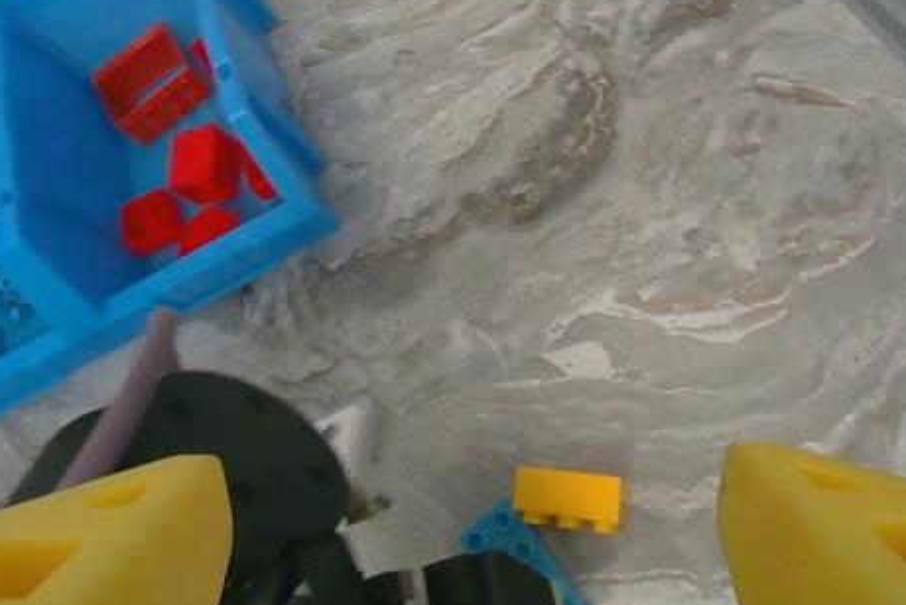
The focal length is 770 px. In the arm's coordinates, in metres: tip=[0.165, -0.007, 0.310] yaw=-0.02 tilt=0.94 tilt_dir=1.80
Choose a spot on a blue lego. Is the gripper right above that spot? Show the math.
Blue lego: at (518, 537)
Going straight down, the gripper lands at: (682, 541)
Offset right in the image: about -0.071 m
Offset up in the image: about 0.004 m
Image right, in the arm's axes = (cos(yaw), sin(yaw)) = (cos(-0.02), sin(-0.02)) = (1.000, -0.020)
Image up, in the arm's axes = (-sin(yaw), cos(yaw)) = (0.020, 1.000)
Move = offset right * image right + offset up * image up = -0.071 * (1.000, -0.020) + 0.004 * (0.020, 1.000) = (-0.071, 0.005) m
Goal = tip + move = (0.165, -0.007) + (-0.071, 0.005) = (0.094, -0.002) m
Distance to move = sqrt((-0.071)^2 + 0.005^2) = 0.071 m
Lined up (within 0.02 m)? 0.071 >= 0.02, so no
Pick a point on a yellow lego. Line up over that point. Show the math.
Yellow lego: at (570, 499)
Going straight down, the gripper lands at: (682, 541)
Offset right in the image: about -0.044 m
Offset up in the image: about 0.018 m
Image right, in the arm's axes = (cos(yaw), sin(yaw)) = (cos(-0.02), sin(-0.02)) = (1.000, -0.020)
Image up, in the arm's axes = (-sin(yaw), cos(yaw)) = (0.020, 1.000)
Move = offset right * image right + offset up * image up = -0.044 * (1.000, -0.020) + 0.018 * (0.020, 1.000) = (-0.044, 0.019) m
Goal = tip + move = (0.165, -0.007) + (-0.044, 0.019) = (0.121, 0.012) m
Distance to move = sqrt((-0.044)^2 + 0.019^2) = 0.048 m
Lined up before moving (within 0.02 m)? 0.048 >= 0.02, so no
